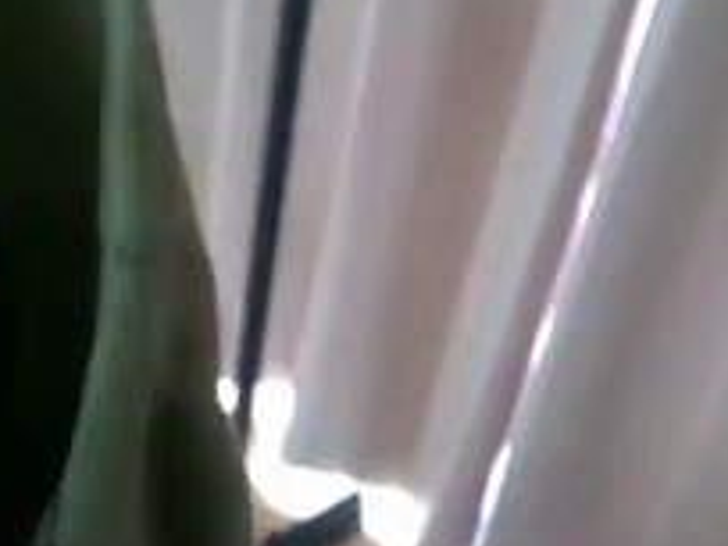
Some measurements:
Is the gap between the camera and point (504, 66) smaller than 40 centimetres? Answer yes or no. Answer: No.
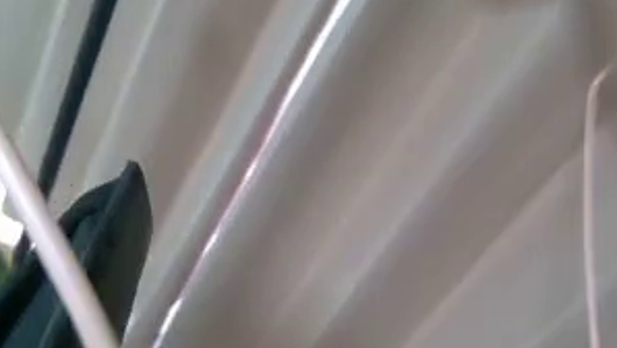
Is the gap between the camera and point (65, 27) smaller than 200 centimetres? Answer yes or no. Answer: Yes.
